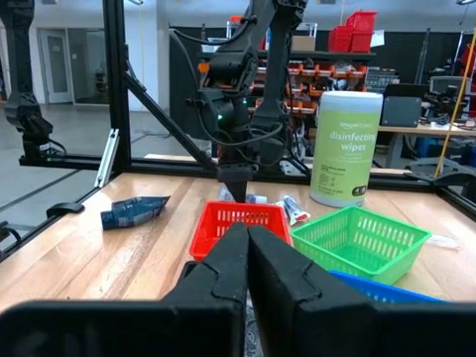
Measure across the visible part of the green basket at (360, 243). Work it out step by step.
Physical size ≈ 13.6 cm
Edge pixels: (305, 225), (412, 262)
Size in pixels = √((412 - 305)² + (262 - 225)²) = 113 px
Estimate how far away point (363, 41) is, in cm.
218.3
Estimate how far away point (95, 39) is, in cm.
452.7
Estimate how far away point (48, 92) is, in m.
4.732
